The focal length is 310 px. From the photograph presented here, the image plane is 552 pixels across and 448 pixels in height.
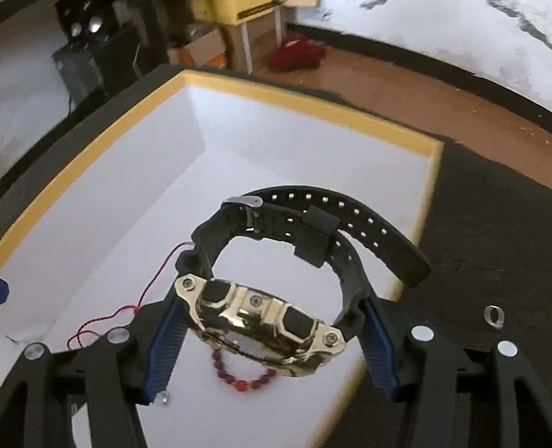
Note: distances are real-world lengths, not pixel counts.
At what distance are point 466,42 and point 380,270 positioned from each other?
1.36m

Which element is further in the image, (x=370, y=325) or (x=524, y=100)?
(x=524, y=100)

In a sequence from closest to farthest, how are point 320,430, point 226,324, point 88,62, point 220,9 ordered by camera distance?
point 226,324 → point 320,430 → point 88,62 → point 220,9

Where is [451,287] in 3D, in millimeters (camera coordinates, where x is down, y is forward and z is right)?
(60, 238, 157)

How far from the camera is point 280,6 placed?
1.13 m

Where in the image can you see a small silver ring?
[494, 315]

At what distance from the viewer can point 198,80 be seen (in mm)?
263

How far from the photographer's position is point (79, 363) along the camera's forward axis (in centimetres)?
6.6

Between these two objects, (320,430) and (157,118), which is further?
(157,118)

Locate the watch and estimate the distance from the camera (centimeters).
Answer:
[265,317], 7.9 centimeters

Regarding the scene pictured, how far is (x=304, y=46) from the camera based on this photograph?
4.051 feet

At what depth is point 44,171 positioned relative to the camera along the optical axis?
1.186 ft

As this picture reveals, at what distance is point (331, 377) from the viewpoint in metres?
0.21

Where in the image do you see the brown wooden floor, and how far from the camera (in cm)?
(494, 123), 103.5 cm

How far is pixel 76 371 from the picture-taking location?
6.3cm

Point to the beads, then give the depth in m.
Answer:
[240, 383], 0.208 m

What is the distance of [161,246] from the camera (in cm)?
27.9

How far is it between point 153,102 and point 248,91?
0.09 m

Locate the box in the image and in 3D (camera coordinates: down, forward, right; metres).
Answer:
[320,113], at (-0.084, 0.221, 0.034)

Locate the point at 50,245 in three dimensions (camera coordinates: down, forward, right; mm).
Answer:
(22, 211, -195)

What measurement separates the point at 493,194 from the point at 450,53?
1.22 meters

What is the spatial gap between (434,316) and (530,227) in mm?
177
